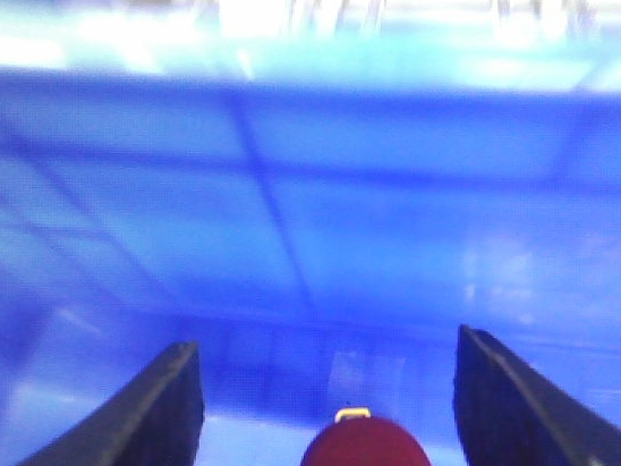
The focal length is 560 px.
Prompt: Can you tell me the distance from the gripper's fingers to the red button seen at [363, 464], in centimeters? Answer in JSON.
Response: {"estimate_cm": 6.6}

